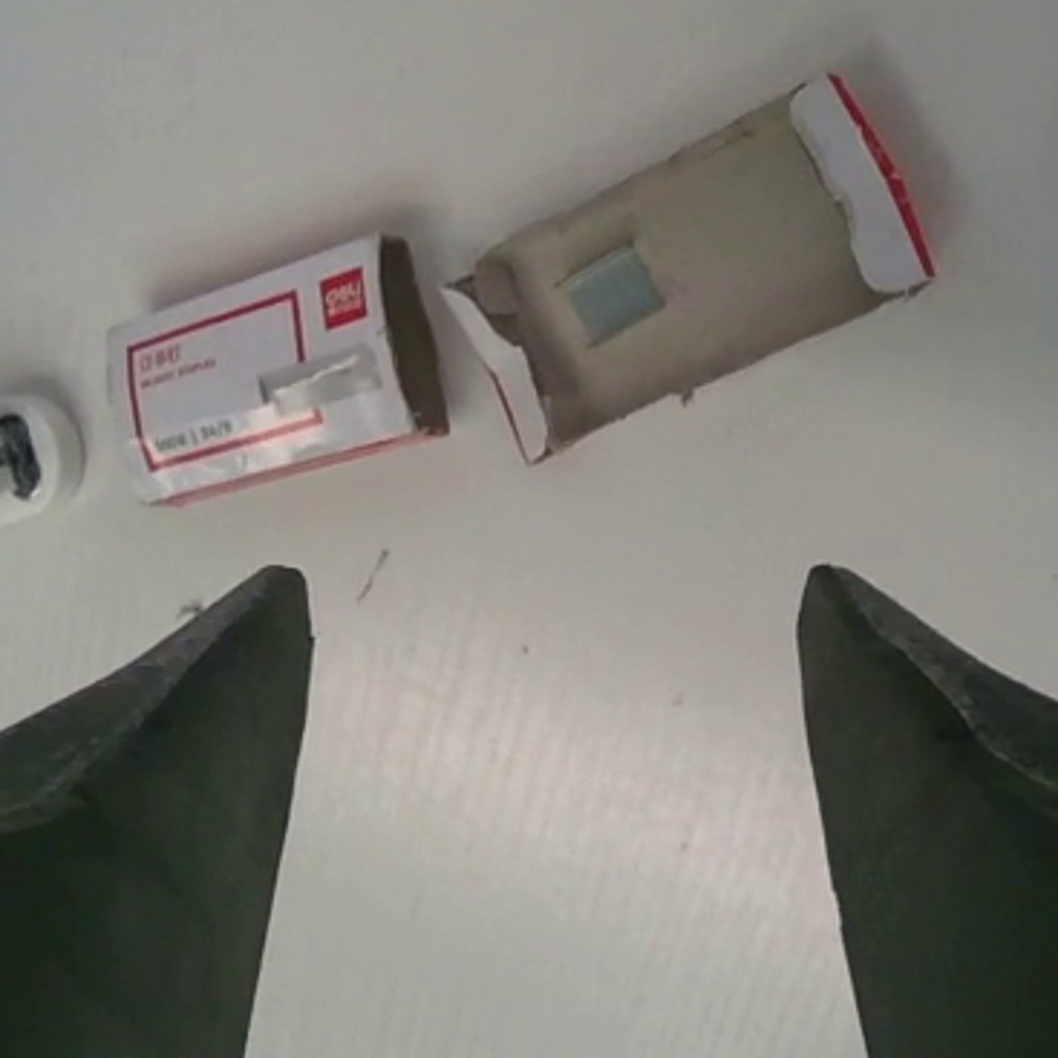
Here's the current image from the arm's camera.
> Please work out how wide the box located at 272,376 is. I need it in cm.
3.8 cm
